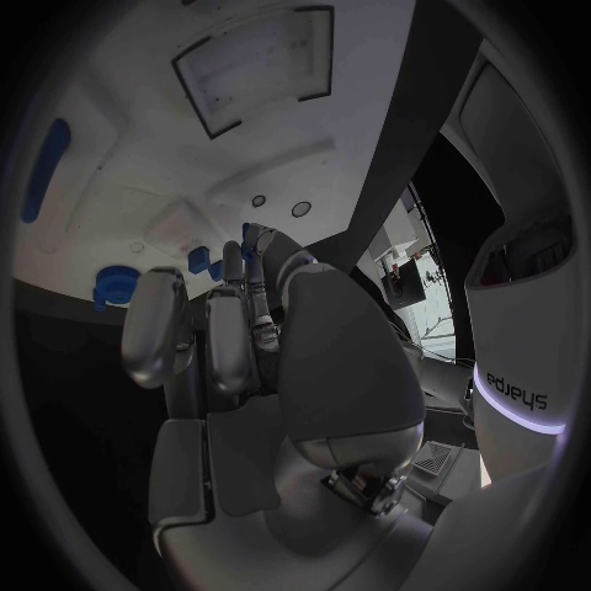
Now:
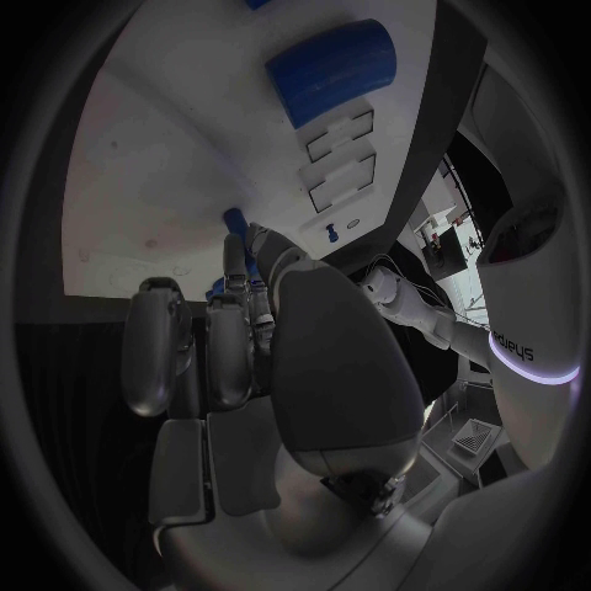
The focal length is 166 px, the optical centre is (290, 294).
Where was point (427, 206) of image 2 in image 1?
[389, 235]
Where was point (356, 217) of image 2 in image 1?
[307, 197]
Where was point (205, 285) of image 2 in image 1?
[87, 276]
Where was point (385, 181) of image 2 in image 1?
[357, 143]
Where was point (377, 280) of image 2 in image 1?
hidden
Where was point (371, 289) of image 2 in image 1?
hidden
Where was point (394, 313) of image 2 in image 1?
hidden
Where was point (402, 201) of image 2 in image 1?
[374, 198]
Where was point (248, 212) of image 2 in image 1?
[85, 127]
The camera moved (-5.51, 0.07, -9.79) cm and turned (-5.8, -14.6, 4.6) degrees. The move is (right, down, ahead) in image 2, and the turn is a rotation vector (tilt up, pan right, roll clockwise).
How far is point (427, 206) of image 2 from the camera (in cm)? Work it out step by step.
Match in image 1: (389, 235)
Lens distortion: too large to triangulate
Depth ≈ 111.6 cm
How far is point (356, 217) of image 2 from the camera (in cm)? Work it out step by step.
Match in image 1: (307, 197)
Lens distortion: too large to triangulate
Depth ≈ 23.8 cm
